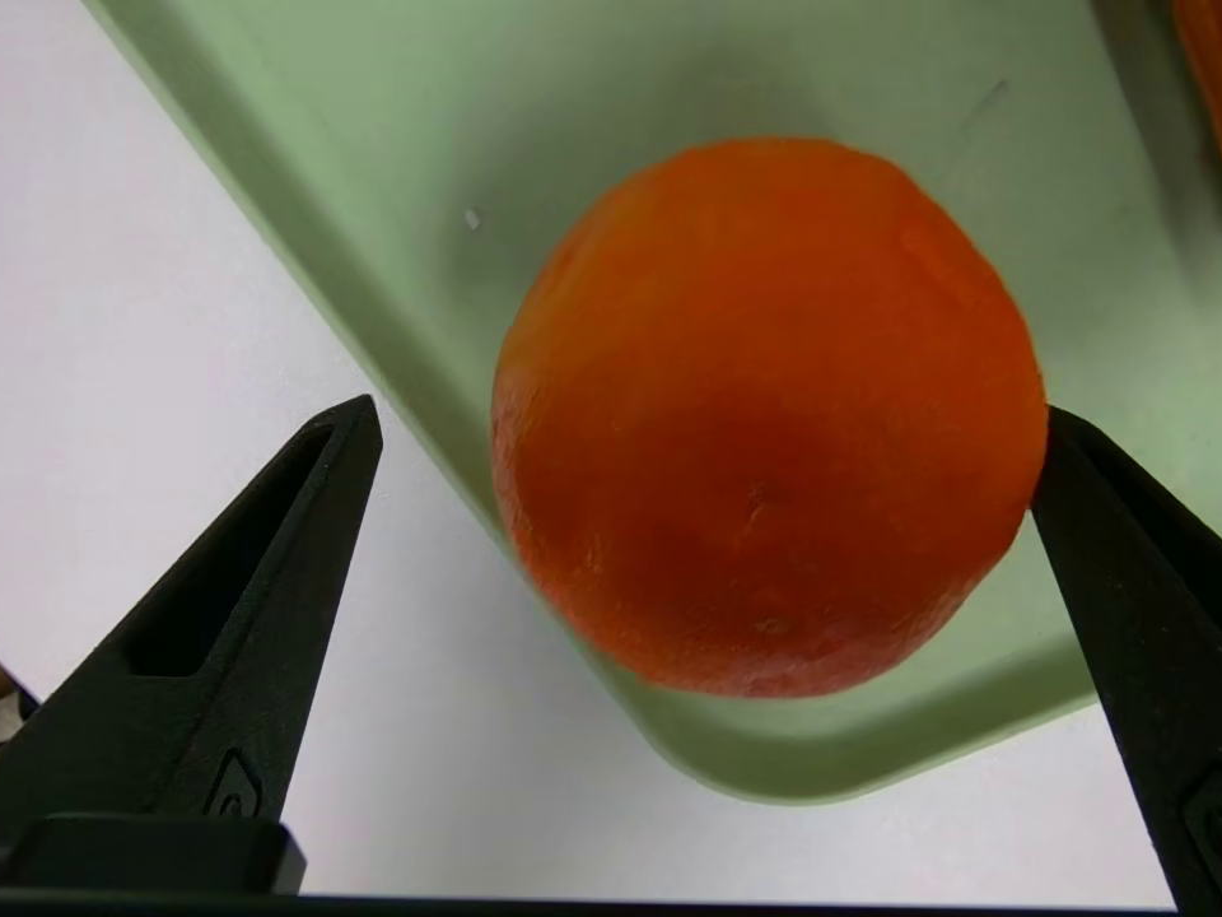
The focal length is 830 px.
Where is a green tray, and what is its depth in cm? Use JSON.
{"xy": [379, 116], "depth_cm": 14.3}
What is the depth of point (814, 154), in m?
0.096
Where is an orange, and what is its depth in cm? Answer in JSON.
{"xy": [770, 392], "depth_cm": 8.3}
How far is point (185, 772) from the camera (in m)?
0.066
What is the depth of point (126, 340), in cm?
16.6
